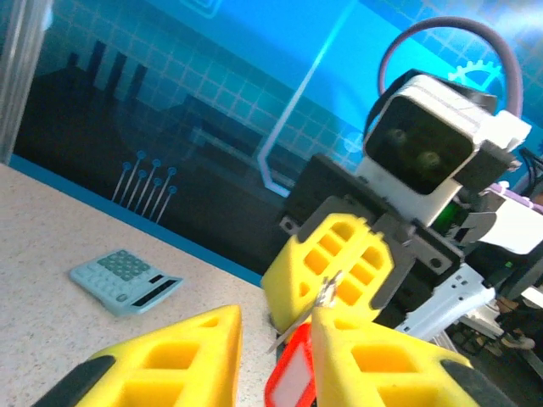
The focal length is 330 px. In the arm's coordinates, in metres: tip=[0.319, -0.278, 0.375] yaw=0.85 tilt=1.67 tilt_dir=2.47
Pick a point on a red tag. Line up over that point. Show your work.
Red tag: pixel (293, 376)
Going straight down, the gripper lands: below the image
Offset right in the image ~ 0.017 m
Offset up in the image ~ 0.004 m
Image right, in the arm's axes = (cos(yaw), sin(yaw)) = (cos(0.85), sin(0.85)) = (0.660, 0.751)
Image up, in the arm's axes = (-sin(yaw), cos(yaw)) = (-0.751, 0.660)
Move = offset right * image right + offset up * image up = 0.017 * (0.660, 0.751) + 0.004 * (-0.751, 0.660) = (0.008, 0.015) m
New position = tip + move = (0.319, -0.278) + (0.008, 0.015) = (0.327, -0.263) m
Distance to move = sqrt(0.008**2 + 0.015**2) = 0.017 m
Already lined up (within 0.02 m)? 0.017 < 0.02, so yes
